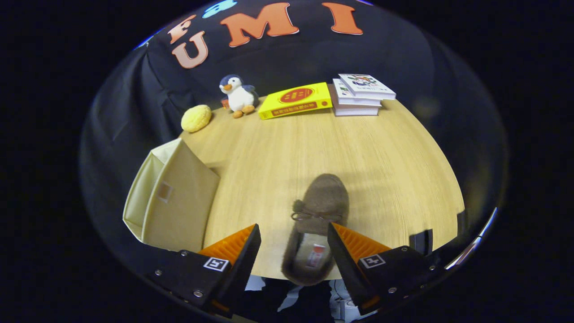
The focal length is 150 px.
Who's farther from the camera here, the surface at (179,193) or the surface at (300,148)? The surface at (300,148)
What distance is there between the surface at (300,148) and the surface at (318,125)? 11.3 cm
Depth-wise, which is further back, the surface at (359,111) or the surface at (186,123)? The surface at (186,123)
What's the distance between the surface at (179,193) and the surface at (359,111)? 53.9 cm
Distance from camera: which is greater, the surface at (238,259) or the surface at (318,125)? The surface at (318,125)
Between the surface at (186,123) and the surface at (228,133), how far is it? 27.5 cm
